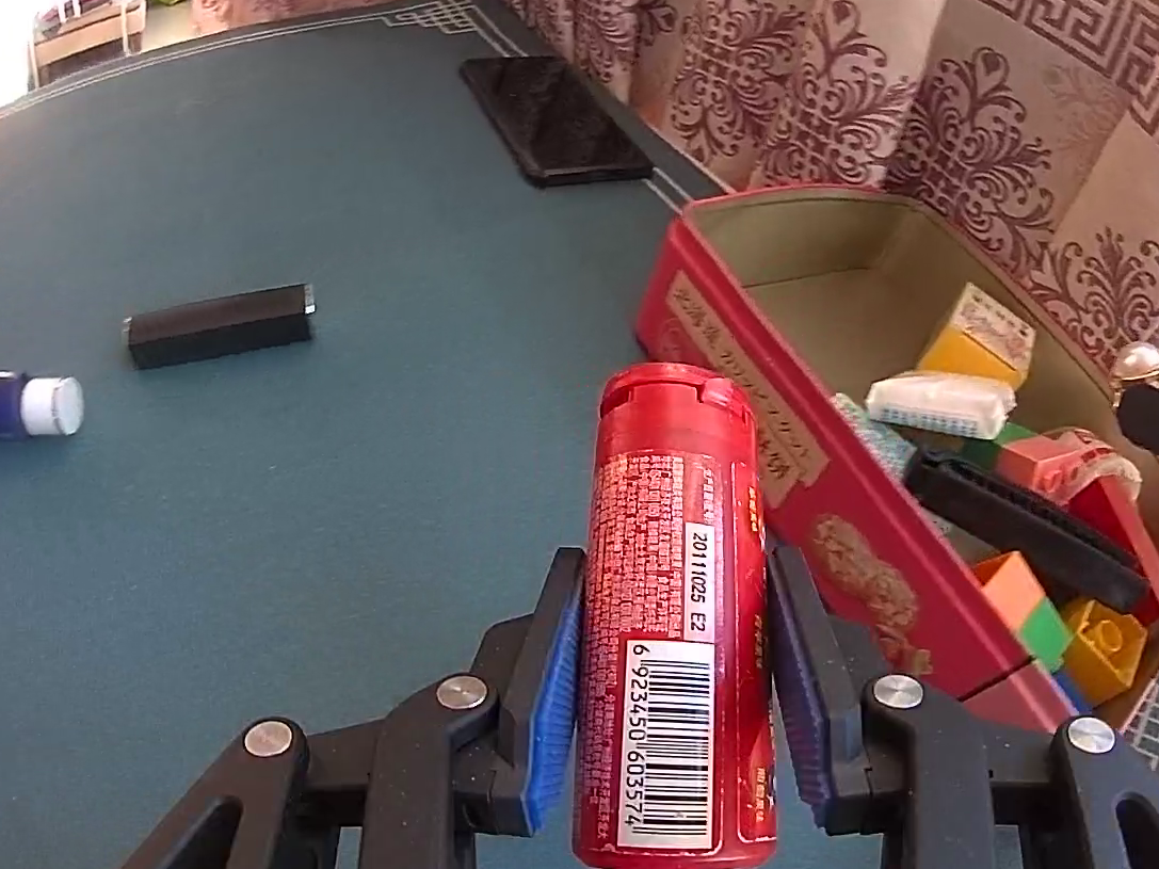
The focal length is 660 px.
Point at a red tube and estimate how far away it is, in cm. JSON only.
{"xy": [673, 743], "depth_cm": 8.6}
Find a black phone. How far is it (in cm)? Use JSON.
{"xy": [561, 138], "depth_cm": 36.3}
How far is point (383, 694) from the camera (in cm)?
16.0
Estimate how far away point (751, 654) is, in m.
0.098
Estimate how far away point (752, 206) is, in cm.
27.7
